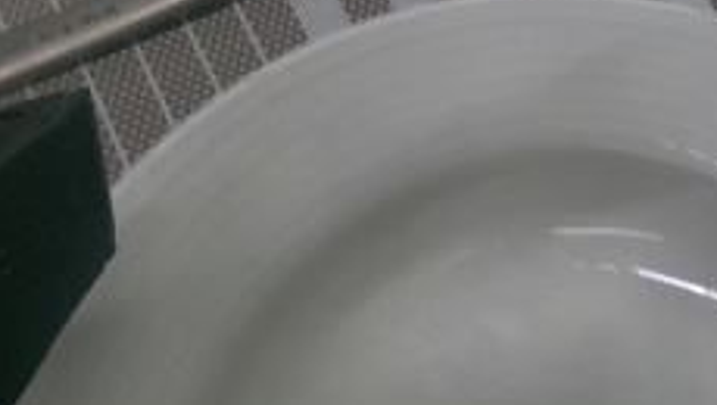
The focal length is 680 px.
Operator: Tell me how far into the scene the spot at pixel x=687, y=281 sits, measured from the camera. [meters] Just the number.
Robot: 0.142
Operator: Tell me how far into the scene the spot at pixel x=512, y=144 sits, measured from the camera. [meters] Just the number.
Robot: 0.131
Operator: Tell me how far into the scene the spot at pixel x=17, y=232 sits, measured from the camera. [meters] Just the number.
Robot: 0.071
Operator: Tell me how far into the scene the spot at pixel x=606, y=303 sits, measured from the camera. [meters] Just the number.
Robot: 0.142
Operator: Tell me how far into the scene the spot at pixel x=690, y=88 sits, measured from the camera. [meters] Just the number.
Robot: 0.131
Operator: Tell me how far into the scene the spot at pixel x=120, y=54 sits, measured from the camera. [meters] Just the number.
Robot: 0.154
